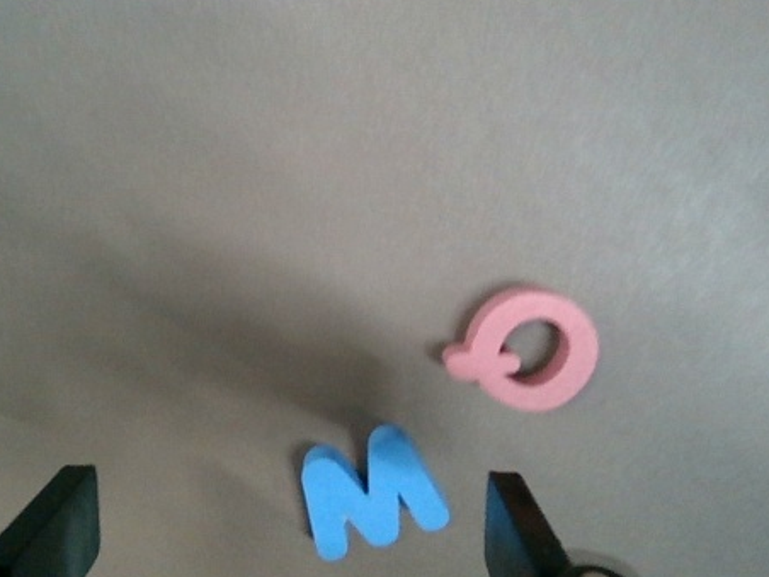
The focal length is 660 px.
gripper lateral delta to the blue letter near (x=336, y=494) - 0.010 m to the right
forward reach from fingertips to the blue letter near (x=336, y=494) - 0.017 m
